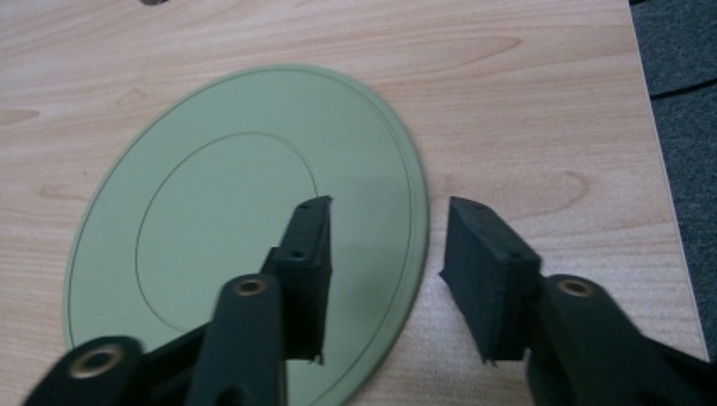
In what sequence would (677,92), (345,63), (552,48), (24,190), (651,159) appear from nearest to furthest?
(651,159)
(552,48)
(345,63)
(24,190)
(677,92)

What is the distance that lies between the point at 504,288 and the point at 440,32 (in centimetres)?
12.7

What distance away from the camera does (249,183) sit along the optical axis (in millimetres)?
149

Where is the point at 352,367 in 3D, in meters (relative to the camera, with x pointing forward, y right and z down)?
(0.112, -0.002, 0.050)

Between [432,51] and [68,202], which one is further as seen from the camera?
[68,202]

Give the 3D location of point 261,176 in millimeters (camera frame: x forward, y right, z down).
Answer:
(149, -39, -10)

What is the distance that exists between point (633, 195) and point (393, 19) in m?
0.12

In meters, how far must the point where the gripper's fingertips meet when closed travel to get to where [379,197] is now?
0.02

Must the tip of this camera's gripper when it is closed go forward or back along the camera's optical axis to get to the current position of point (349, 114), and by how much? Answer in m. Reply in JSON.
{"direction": "forward", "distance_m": 0.036}

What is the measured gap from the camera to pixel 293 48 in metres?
0.18

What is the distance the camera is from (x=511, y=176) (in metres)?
0.12

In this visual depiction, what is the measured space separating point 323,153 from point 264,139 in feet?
0.10

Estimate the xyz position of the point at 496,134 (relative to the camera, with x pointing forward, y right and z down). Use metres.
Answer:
(0.133, 0.050, -0.025)

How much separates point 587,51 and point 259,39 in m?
0.15

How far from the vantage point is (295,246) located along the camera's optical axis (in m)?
0.07

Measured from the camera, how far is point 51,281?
0.17 meters

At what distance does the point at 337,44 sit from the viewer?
173mm

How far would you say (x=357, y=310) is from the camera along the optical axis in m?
0.12

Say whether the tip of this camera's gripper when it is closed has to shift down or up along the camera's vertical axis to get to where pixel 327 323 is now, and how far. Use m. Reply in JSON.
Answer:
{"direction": "down", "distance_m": 0.033}

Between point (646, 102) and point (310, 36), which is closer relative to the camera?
point (646, 102)

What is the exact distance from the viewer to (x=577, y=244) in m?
0.11

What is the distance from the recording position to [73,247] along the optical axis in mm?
165

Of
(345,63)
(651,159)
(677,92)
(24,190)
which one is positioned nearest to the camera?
(651,159)

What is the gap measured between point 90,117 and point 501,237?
0.764 feet

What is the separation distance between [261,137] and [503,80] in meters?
0.10

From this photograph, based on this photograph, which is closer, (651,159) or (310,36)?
(651,159)

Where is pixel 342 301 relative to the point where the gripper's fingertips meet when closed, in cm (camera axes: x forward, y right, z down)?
(0.8, -1.4, 2.6)
